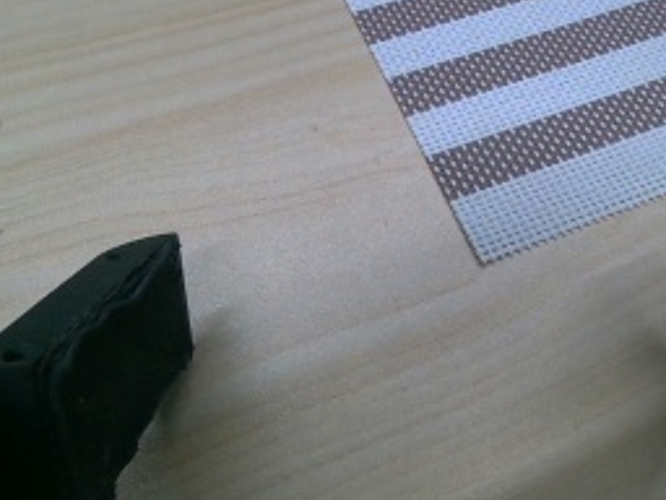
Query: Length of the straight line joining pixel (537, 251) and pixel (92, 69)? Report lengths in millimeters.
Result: about 108 mm
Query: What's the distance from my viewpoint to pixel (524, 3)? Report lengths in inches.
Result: about 5.3 in
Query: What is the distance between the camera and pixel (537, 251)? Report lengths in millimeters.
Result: about 106 mm
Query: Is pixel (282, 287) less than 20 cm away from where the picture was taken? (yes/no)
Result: yes
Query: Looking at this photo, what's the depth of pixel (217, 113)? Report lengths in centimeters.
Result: about 12.7 cm
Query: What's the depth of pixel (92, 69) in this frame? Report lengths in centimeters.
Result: about 13.5 cm
